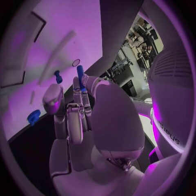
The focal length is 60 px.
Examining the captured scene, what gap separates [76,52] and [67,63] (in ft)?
0.090

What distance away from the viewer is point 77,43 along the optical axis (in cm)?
8.1

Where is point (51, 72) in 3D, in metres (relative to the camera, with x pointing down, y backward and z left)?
(-0.040, -0.084, 0.090)

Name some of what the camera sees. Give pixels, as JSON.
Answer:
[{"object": "small blue peg", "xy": [80, 75]}]

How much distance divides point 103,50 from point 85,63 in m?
0.079

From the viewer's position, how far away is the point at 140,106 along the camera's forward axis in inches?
14.25

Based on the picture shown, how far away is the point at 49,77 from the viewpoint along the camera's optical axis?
89 mm

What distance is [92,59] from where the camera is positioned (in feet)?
0.571

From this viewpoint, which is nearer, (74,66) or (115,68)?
(74,66)

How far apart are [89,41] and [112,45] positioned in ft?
0.412

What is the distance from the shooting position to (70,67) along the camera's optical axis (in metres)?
0.120

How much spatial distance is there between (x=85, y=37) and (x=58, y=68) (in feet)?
0.235

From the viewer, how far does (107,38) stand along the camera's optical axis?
0.119 metres

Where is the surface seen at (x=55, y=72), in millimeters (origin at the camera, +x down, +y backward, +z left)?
(-43, -90, 86)

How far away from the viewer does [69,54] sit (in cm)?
8.6

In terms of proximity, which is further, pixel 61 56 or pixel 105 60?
pixel 105 60

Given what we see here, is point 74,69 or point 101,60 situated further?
point 101,60

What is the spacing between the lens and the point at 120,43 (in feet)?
0.646
